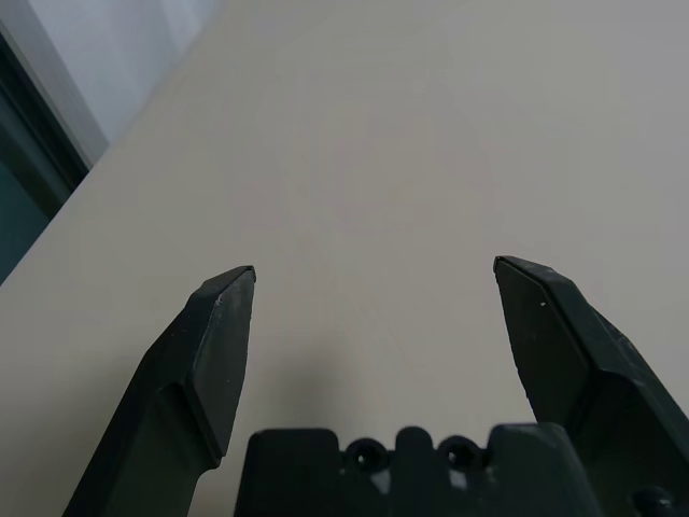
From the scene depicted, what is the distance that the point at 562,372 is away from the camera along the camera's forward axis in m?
0.086

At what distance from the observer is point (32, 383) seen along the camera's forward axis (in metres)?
0.205

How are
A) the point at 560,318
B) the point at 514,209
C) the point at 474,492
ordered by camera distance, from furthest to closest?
the point at 514,209, the point at 560,318, the point at 474,492

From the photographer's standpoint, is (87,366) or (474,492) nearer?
(474,492)

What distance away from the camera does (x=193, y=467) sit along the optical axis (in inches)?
3.31

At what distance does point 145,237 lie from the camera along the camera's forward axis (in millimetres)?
273

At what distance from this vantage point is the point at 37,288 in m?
0.248

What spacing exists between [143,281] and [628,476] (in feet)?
0.792

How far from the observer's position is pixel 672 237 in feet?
0.795

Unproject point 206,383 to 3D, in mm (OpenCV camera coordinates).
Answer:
(-28, 25, 84)

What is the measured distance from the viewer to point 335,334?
214 millimetres

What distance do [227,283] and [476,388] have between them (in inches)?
5.15

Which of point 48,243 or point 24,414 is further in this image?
point 48,243

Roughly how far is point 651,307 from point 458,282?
95 millimetres

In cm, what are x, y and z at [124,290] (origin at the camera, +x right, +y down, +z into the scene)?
(-12.7, 1.7, 24.2)

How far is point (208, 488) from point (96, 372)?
0.087 meters

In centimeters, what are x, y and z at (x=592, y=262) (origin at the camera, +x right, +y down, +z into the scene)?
(13.7, 0.1, 23.4)

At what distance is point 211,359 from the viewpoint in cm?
8.8

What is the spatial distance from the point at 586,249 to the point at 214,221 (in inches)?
8.96

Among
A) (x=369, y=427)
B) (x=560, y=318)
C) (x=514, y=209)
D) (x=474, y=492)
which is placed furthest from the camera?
(x=514, y=209)

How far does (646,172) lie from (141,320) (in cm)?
33.0

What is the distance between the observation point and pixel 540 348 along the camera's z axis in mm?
95

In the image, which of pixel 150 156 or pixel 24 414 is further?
pixel 150 156
